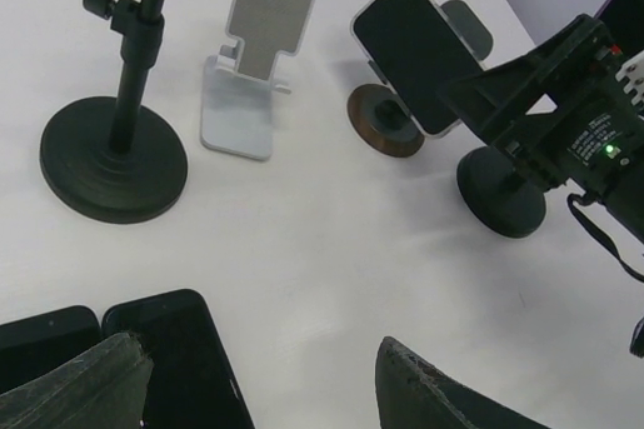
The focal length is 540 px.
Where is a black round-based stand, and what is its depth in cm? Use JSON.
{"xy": [504, 200], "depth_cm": 58.0}
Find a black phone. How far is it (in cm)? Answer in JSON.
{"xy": [30, 344], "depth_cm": 34.2}
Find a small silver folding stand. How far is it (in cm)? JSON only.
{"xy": [239, 94], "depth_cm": 50.5}
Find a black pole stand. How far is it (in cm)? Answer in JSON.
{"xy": [110, 148], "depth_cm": 41.1}
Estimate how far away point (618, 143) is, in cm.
35.0
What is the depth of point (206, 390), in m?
0.371
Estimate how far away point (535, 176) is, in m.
0.410
